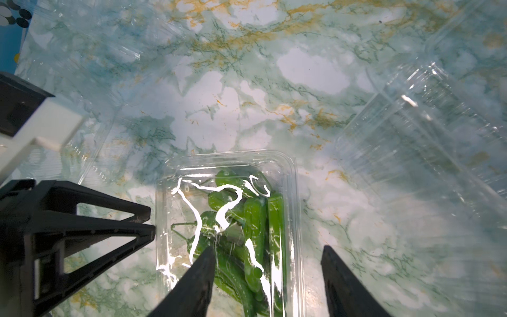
The distance from the fingertips to the peppers located at (255, 219) is 8.0 cm.
